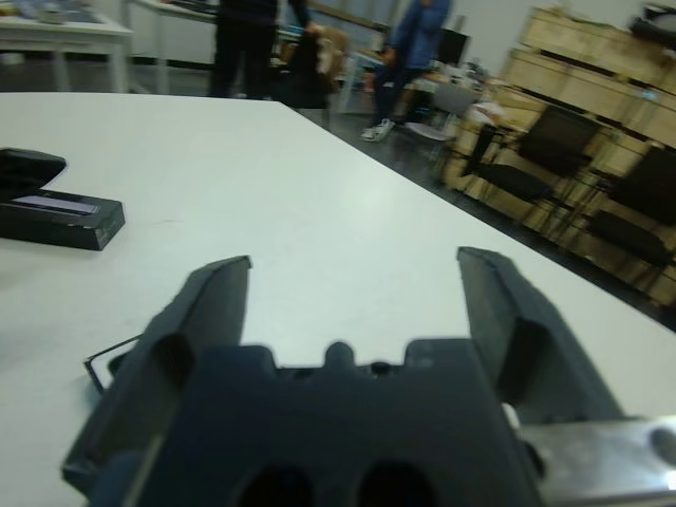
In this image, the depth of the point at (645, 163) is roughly 77.0 in.
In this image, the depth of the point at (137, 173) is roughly 16.6 in.
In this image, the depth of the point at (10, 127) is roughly 17.0 in.
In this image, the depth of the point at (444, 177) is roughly 117.2 in.
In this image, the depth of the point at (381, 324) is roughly 12.7 in.
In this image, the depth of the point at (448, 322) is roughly 13.8 in.
